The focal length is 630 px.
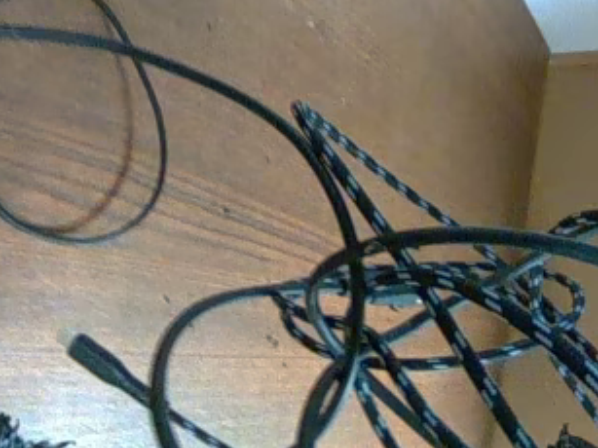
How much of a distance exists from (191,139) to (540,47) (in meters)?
0.759

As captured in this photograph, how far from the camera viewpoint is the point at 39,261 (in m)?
0.296

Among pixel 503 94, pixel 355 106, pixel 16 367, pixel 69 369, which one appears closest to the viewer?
pixel 16 367

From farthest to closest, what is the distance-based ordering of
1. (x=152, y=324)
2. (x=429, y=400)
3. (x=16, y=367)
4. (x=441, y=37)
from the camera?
(x=429, y=400)
(x=441, y=37)
(x=152, y=324)
(x=16, y=367)

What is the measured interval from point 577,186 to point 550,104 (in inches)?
5.74

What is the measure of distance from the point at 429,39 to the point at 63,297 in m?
0.461

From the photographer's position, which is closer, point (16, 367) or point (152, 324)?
point (16, 367)

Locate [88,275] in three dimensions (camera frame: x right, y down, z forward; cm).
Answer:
(-10.7, 2.6, 31.9)

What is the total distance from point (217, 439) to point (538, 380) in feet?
2.330

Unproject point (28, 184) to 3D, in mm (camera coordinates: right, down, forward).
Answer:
(-124, -18, 288)

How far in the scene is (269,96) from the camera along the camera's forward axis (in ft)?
1.406

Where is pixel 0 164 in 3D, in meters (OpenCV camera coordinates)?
(-0.130, -0.026, 0.276)

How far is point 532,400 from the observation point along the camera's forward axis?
0.970m

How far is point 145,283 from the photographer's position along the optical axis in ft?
1.149

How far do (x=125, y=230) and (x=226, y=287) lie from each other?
0.305 feet

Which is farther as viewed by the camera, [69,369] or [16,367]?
[69,369]

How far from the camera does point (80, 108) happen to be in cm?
30.8

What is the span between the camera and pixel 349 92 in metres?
0.513

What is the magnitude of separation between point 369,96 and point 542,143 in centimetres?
59.1

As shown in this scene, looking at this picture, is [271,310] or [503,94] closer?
[271,310]

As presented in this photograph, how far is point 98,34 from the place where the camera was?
31.4 cm

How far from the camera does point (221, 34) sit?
1.261ft

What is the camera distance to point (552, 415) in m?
0.949
